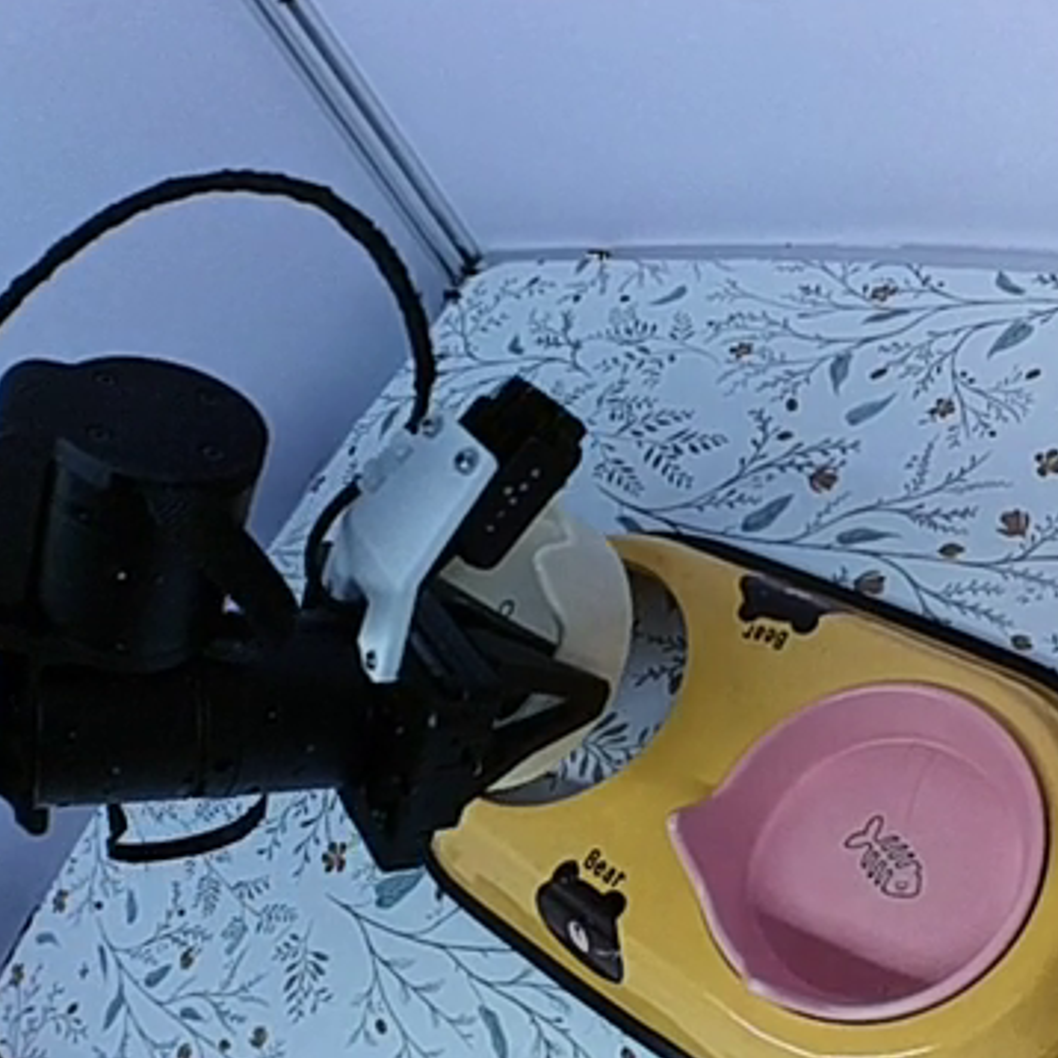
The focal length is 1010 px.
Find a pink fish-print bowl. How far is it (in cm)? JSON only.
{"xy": [882, 858], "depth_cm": 36.6}
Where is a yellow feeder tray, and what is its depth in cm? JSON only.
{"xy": [704, 648], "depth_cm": 42.5}
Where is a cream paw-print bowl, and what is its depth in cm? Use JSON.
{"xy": [577, 595], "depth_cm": 38.1}
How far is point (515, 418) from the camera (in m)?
0.286
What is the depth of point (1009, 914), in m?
0.329
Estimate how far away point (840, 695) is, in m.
0.382
